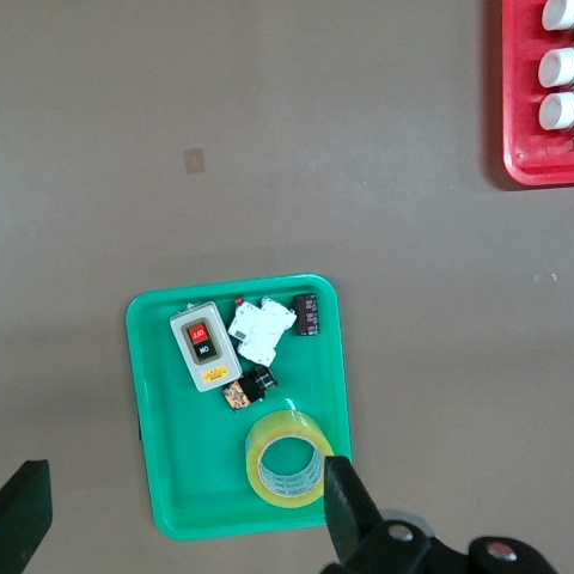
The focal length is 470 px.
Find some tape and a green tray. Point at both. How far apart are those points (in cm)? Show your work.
Tape: pixel (299, 489), depth ≈ 58.9 cm
Green tray: pixel (203, 496), depth ≈ 63.1 cm
Difference in the image plane ≈ 12.7 cm
Depth difference = 63.1 - 58.9 = 4.2 cm
Straight-line distance = √(difference in the image plane² + depth difference²) = √(12.7² + 4.2²) = 13.4 cm
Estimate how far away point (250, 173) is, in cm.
58.4
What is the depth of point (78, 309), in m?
0.604
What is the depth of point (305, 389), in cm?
61.2
